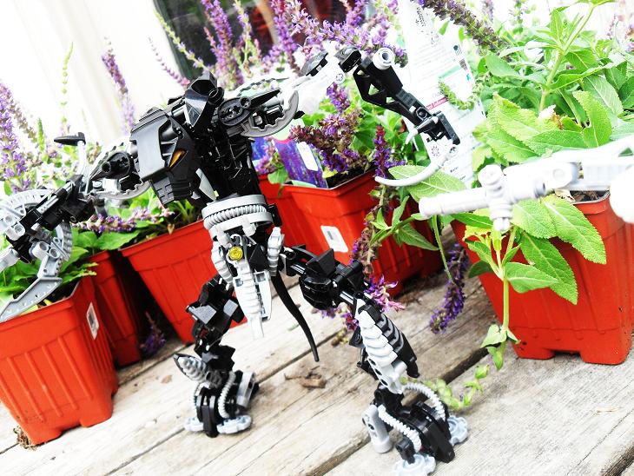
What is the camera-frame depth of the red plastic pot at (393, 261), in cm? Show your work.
Edge pixels: (310, 187), (397, 295)
Actual size across the view ≈ 14.0 cm
Size in the image = √((397 - 310)² + (295 - 187)²) = 139 px
Focal length ≈ 640 px
Depth = focal length × actual size / size in the image = 640 × 14.0 / 139 = 64.5 cm
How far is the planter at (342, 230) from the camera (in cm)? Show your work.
Edge pixels: (309, 187), (394, 295)
Actual size across the view ≈ 14.0 cm
Size in the image = √((394 - 309)² + (295 - 187)²) = 137 px
Depth = focal length × actual size / size in the image = 640 × 14.0 / 137 = 65.4 cm
